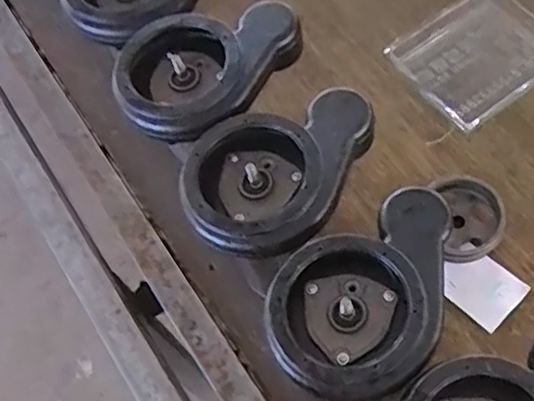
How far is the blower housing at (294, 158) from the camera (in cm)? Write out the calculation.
Edge pixels: (190, 149), (368, 149)
Real size: about 14.3 cm
Size in pixels = 368 - 190 = 178 px
Focal length: about 630 px
Depth = focal length * real size / size in pixels = 630 * 14.3 / 178 = 50.6 cm
